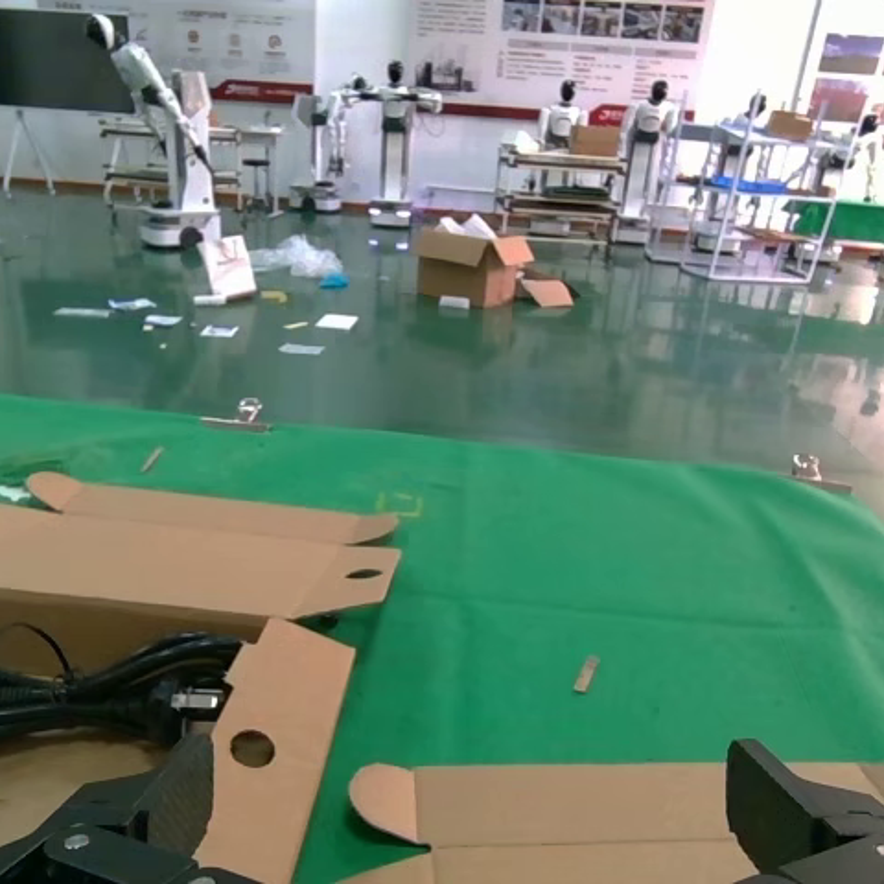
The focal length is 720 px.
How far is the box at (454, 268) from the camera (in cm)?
422.4
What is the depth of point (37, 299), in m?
3.68
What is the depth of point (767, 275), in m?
5.14
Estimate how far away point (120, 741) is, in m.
0.37
